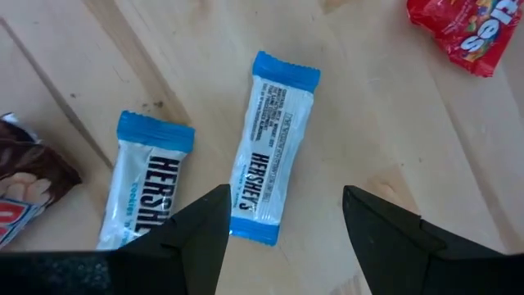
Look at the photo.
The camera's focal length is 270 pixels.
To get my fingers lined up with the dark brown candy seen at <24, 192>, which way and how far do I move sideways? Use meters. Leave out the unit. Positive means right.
-0.107
